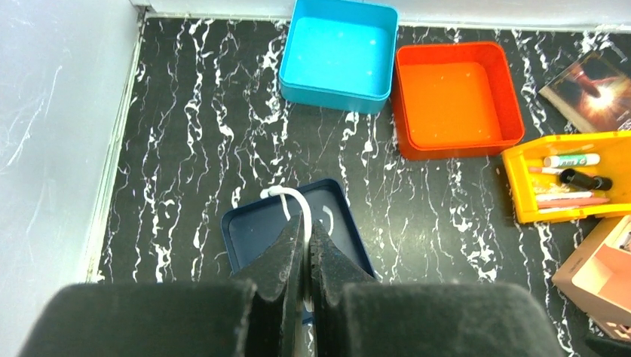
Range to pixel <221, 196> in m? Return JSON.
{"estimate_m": 0.530}
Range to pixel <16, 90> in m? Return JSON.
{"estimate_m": 0.392}
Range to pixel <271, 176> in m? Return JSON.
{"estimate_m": 0.541}
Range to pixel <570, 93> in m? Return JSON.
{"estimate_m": 0.580}
